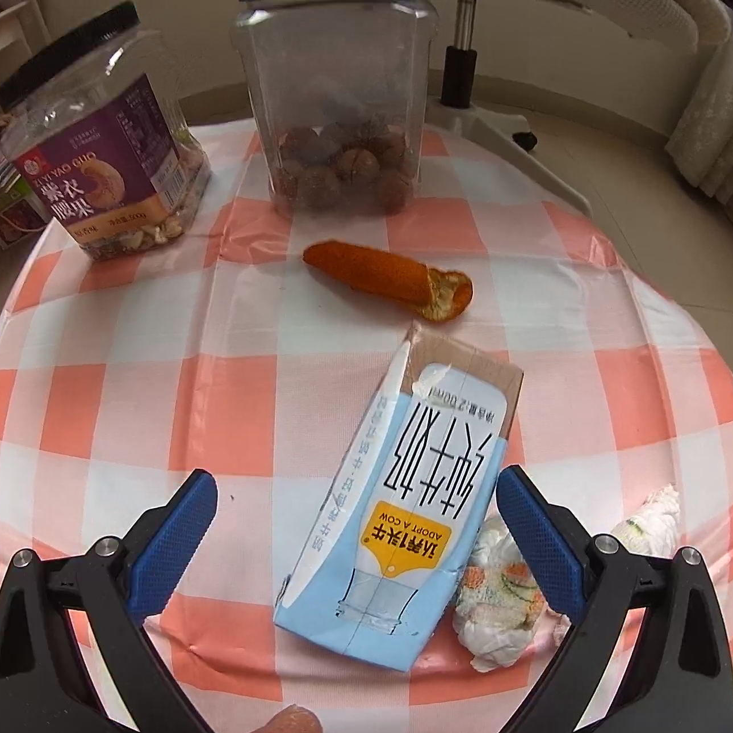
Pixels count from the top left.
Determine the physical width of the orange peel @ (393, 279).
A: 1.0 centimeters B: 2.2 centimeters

B

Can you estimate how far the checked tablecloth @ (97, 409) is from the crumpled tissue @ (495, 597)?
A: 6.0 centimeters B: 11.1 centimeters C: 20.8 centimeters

C

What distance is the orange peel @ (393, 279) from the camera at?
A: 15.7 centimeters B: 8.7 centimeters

A

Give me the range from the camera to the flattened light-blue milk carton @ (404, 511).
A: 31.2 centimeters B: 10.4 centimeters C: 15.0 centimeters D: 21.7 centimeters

B

